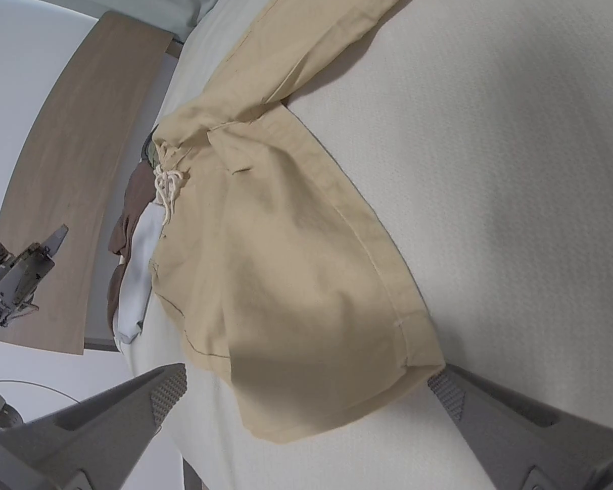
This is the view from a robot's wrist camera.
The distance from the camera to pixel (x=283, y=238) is 133 mm.
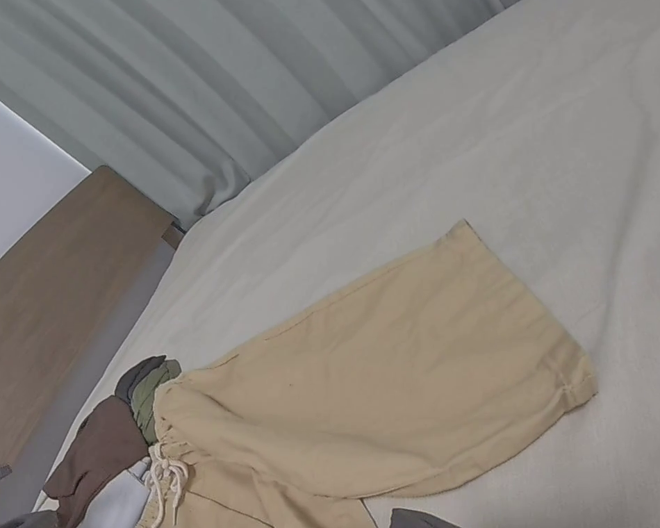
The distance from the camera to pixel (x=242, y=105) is 1175 mm.
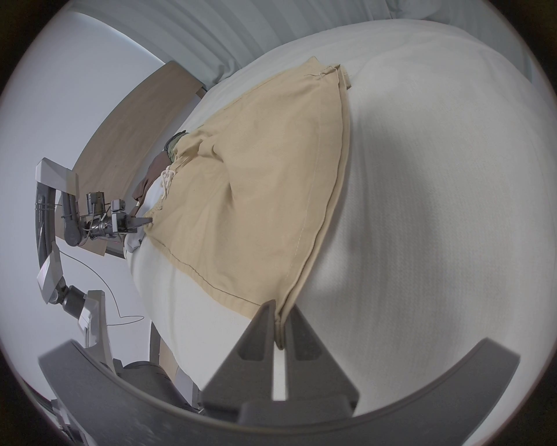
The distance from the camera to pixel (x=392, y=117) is 99 mm.
